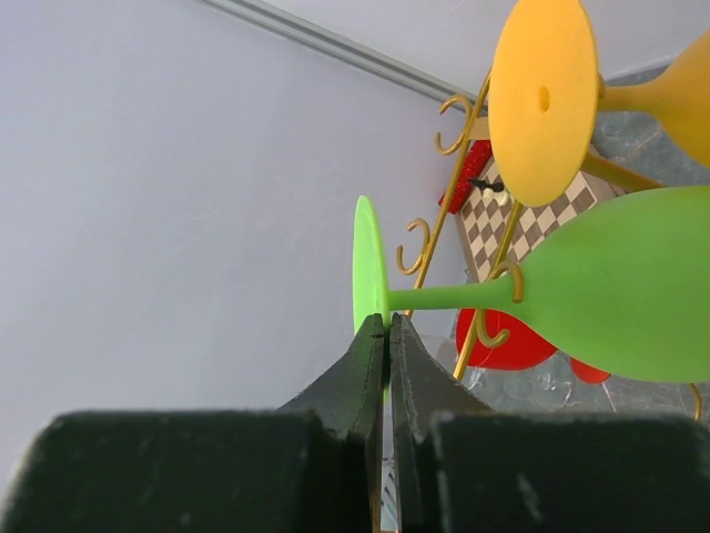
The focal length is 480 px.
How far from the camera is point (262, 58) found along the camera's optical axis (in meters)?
0.787

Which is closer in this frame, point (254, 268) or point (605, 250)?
point (605, 250)

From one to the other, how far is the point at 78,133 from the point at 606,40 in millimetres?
738

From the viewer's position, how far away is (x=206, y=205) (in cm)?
79.6

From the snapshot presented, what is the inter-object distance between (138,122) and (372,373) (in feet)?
2.542

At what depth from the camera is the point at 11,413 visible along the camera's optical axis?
0.759m

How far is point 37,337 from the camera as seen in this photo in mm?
755

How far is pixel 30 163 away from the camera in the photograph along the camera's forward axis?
28.49 inches

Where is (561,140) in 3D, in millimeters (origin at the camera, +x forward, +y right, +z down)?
(151, 68, -41)

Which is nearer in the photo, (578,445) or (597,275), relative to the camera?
(578,445)

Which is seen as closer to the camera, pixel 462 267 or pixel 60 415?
pixel 60 415

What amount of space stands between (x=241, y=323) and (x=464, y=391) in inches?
30.89

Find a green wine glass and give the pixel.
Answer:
[679, 283]

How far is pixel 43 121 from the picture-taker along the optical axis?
722mm

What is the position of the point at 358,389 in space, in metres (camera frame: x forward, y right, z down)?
(0.086, 0.001, 0.022)

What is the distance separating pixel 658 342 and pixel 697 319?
14mm

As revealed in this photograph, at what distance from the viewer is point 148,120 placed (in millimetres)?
757

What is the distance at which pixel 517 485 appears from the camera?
30 millimetres
